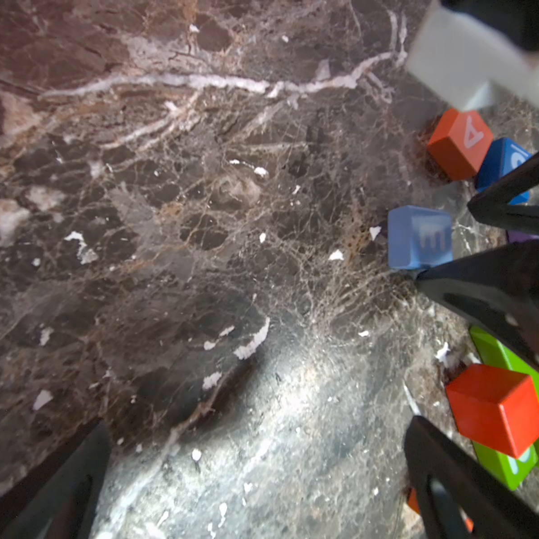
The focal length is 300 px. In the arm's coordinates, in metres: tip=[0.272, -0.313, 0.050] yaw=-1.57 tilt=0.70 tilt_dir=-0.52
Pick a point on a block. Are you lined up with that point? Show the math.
Block: pixel (492, 395)
Where the gripper would land if it went straight down: (225, 400)
Error right in the image ≈ 0.132 m
Error up in the image ≈ -0.006 m
Image right, in the arm's axes = (cos(yaw), sin(yaw)) = (cos(-1.57), sin(-1.57)) = (0.001, -1.000)
Image up, in the arm's axes = (-sin(yaw), cos(yaw)) = (1.000, 0.001)
Move = error right × image right + error up × image up = 0.132 × (0.001, -1.000) + (-0.006) × (1.000, 0.001) = (-0.006, -0.132) m
New position = tip + move = (0.272, -0.313) + (-0.006, -0.132) = (0.266, -0.445) m
Length of the move = √((-0.006)² + (-0.132)²) = 0.132 m
Lined up (within 0.02 m)? 0.132 ≥ 0.02, so no
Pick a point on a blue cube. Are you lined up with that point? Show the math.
Blue cube: pixel (426, 249)
Where the gripper would land if it went straight down: (225, 400)
Error right in the image ≈ 0.099 m
Error up in the image ≈ 0.062 m
Image right, in the arm's axes = (cos(yaw), sin(yaw)) = (cos(-1.57), sin(-1.57)) = (0.001, -1.000)
Image up, in the arm's axes = (-sin(yaw), cos(yaw)) = (1.000, 0.001)
Move = error right × image right + error up × image up = 0.099 × (0.001, -1.000) + 0.062 × (1.000, 0.001) = (0.062, -0.099) m
New position = tip + move = (0.272, -0.313) + (0.062, -0.099) = (0.334, -0.412) m
Length of the move = √(0.062² + (-0.099)²) = 0.117 m
Lined up (within 0.02 m)? 0.117 ≥ 0.02, so no
